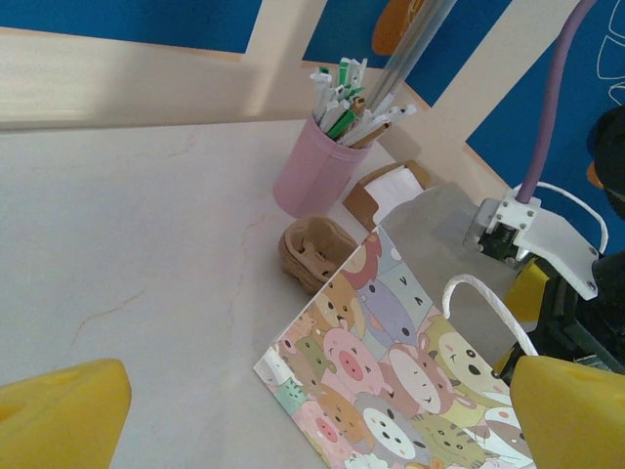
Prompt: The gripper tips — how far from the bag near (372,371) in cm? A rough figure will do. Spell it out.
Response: twenty-two centimetres

